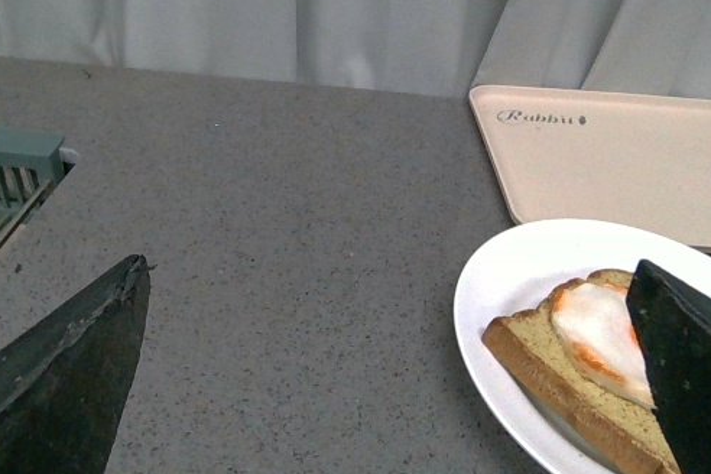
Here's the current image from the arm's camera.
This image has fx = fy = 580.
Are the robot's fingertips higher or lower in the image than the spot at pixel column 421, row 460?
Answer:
Higher
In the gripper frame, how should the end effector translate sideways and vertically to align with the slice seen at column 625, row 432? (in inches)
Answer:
Right: 5 in, then down: 7 in
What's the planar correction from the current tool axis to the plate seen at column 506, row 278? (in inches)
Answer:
Right: 4 in, then down: 8 in
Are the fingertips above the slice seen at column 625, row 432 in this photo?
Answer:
Yes
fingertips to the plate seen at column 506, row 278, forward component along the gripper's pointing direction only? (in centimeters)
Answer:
About 23 cm
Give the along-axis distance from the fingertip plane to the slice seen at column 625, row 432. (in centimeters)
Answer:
About 10 cm
